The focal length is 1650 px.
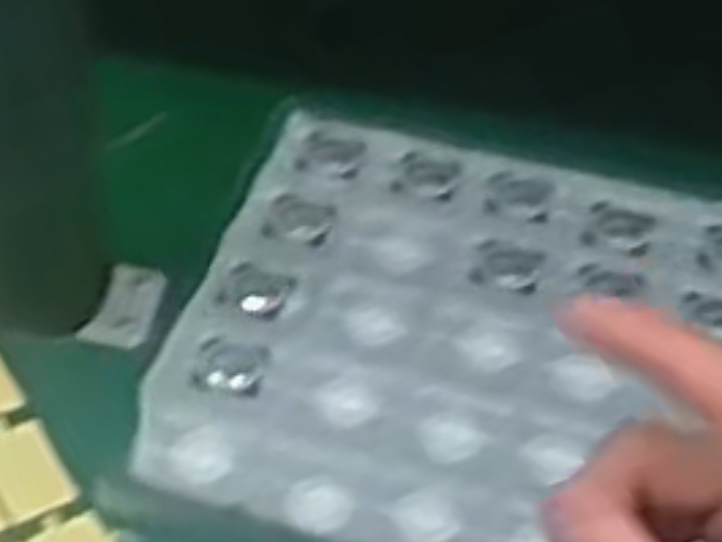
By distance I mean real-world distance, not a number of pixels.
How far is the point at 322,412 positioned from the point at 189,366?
2.13 inches

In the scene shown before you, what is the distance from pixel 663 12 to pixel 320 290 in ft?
3.814

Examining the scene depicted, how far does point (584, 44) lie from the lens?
1.870 metres

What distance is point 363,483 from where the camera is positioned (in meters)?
0.593

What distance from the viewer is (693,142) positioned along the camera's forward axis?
1.912m

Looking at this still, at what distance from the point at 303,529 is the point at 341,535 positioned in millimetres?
14

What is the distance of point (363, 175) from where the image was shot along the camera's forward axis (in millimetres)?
711

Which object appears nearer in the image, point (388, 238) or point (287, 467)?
point (287, 467)

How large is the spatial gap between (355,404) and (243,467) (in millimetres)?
53

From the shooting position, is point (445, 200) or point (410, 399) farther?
point (445, 200)

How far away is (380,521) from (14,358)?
0.153m

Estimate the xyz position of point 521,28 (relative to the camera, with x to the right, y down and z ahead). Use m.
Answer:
(0.180, -0.275, 1.911)

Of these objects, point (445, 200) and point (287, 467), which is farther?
point (445, 200)

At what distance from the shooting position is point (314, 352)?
63.8 cm

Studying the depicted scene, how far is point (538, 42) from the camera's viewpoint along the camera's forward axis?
75.46 inches

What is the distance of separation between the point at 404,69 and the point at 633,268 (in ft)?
4.634

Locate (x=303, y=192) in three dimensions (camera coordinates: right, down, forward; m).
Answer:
(-0.025, -0.033, 0.700)

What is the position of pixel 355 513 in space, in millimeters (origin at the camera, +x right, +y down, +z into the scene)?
(-2, 85, 576)

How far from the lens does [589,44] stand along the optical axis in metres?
1.868

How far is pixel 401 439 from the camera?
24.10 inches

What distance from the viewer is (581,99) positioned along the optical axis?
77.37 inches
